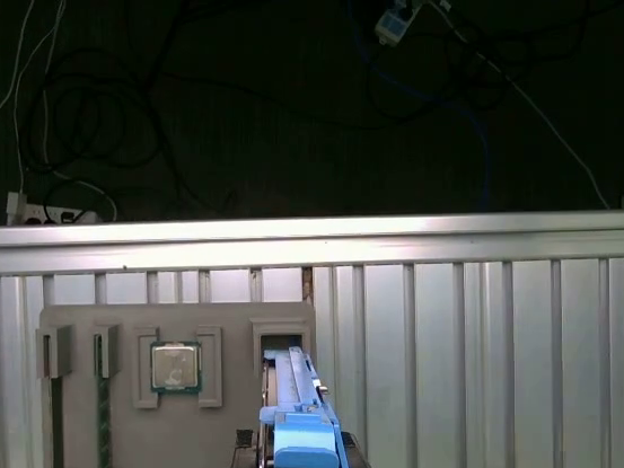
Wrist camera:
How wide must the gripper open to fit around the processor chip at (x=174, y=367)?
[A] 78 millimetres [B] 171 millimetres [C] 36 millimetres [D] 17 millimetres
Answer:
C
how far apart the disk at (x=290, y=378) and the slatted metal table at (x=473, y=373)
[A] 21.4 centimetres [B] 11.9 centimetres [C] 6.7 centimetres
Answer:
A
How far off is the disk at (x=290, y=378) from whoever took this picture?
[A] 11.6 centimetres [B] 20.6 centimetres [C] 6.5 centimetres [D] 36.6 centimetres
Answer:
B
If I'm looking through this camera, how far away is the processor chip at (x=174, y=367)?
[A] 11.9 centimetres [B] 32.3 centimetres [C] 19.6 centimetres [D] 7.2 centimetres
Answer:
B
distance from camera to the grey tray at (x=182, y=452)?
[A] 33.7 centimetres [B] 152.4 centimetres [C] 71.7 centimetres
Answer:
A
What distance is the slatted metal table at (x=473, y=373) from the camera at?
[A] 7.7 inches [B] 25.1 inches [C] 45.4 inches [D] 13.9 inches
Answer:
D
